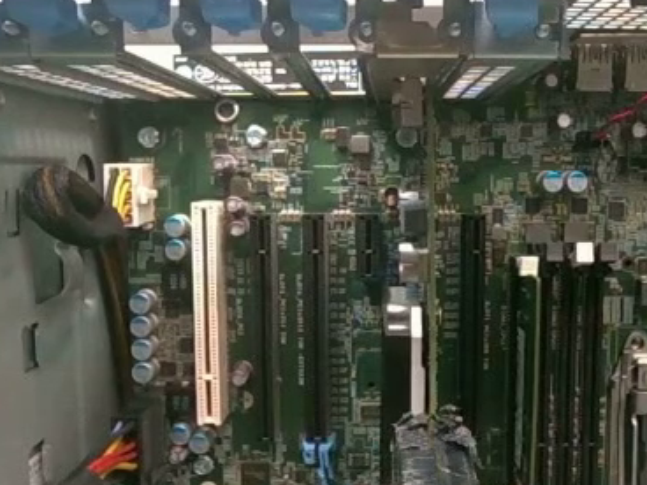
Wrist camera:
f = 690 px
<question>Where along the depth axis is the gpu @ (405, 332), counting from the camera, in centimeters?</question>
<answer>20.3 cm</answer>
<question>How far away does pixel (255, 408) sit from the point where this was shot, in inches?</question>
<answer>11.1 in</answer>
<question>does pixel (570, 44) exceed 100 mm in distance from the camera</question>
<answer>Yes</answer>
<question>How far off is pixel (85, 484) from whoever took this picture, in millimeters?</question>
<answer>236 mm</answer>
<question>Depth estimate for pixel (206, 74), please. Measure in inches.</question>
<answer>8.5 in</answer>
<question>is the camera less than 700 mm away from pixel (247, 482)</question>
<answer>Yes</answer>
